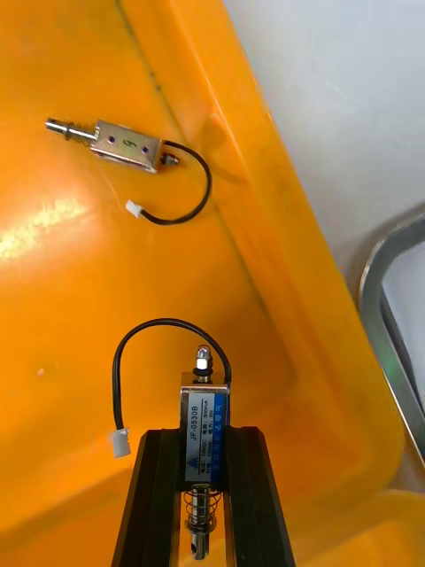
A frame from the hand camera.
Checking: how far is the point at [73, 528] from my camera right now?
approx. 18 cm
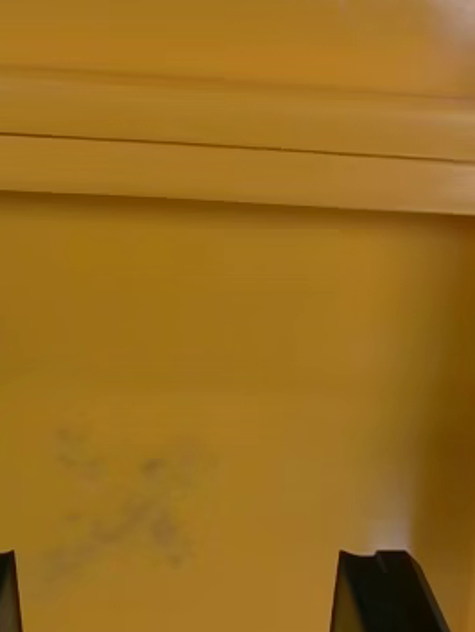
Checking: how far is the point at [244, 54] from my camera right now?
approx. 25 cm
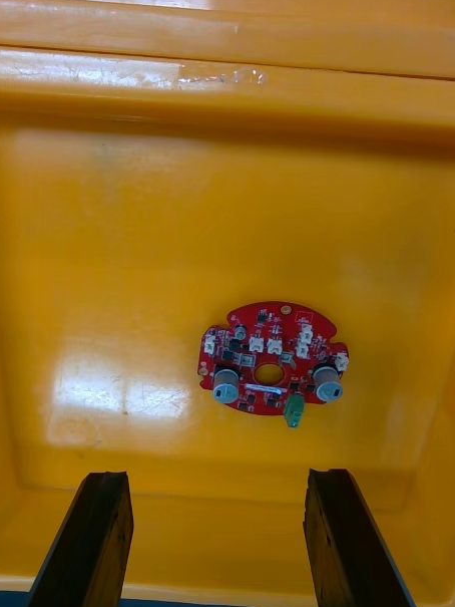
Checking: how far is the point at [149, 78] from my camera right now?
approx. 14 cm
